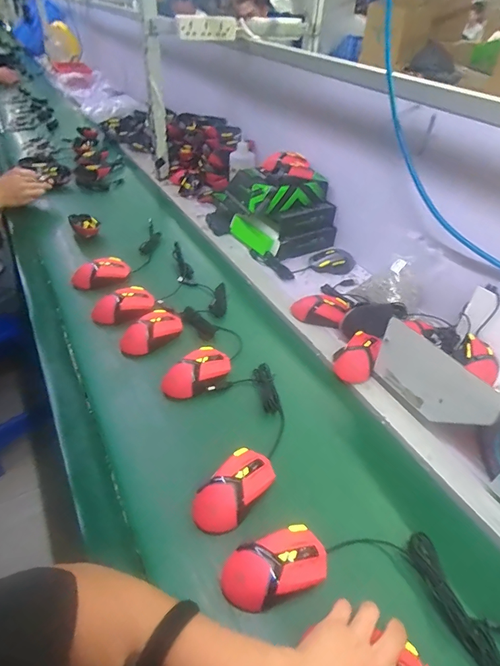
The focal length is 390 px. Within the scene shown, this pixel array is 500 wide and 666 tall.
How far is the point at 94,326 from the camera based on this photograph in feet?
2.65

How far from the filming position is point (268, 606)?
1.462 feet

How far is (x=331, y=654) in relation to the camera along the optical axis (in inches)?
13.58

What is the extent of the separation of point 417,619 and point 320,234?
0.84 m

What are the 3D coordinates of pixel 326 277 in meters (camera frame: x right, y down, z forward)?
(0.185, -0.134, 0.953)

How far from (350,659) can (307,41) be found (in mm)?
1702

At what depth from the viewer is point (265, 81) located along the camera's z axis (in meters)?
1.35

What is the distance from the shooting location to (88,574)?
397mm

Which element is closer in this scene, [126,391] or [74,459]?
[74,459]

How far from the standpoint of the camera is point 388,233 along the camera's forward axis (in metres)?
1.31

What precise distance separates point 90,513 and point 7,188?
99.2cm

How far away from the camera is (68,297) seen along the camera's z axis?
88.1cm

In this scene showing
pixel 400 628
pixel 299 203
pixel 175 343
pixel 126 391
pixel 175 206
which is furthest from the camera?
pixel 175 206

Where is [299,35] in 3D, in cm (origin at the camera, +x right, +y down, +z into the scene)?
(17.3, -104.6, 137.8)

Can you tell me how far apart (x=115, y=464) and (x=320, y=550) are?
0.32 meters

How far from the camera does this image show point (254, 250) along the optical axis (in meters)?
1.00

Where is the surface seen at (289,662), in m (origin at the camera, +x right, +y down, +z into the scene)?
(0.034, 0.282, 0.336)

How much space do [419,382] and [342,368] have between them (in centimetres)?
13.1

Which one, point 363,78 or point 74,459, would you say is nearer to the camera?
point 74,459

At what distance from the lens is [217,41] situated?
1211mm

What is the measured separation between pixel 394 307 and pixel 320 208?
0.36 metres

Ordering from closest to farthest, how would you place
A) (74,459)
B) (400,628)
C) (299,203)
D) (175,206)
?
(400,628) < (74,459) < (299,203) < (175,206)
